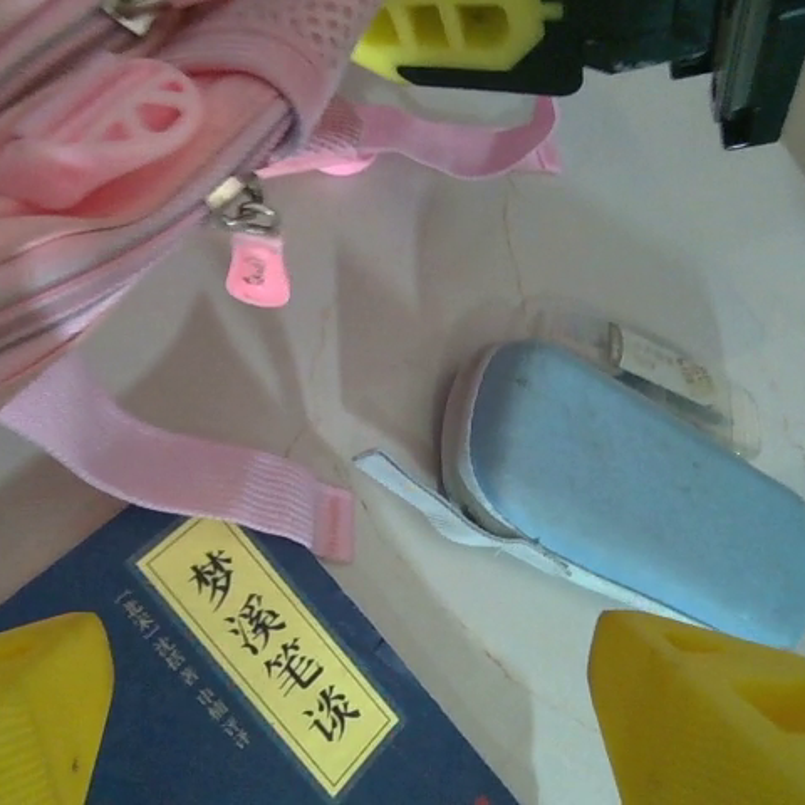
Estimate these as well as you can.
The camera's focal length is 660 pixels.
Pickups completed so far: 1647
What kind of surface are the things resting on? A pale, smooth surface with thin brownish veins
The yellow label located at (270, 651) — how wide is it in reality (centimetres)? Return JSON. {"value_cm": 3.1}
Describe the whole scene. A pink bag with zips and straps takes up the upper left, and a dark blue book with Chinese writing on a yellow panel lies at the lower left. A light blue case with rounded ends is on the right, with a clear plastic item behind it. Yellow gripper fingers show at the bottom corners, and there are yellow and black parts at the top.
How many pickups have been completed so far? 1647 pickups
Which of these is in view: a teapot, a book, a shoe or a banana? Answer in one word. Book
